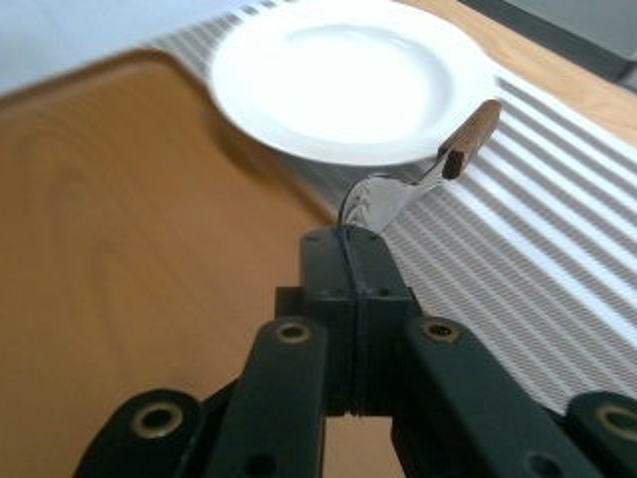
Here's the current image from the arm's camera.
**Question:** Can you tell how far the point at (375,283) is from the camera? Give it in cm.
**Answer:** 8.8 centimetres

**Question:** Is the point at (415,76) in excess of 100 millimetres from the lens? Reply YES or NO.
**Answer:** YES

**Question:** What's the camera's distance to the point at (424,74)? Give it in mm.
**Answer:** 352 millimetres

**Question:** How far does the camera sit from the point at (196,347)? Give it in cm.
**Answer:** 22.1 centimetres

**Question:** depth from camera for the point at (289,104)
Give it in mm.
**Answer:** 324 millimetres

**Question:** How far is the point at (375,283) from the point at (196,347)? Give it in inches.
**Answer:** 6.3 inches

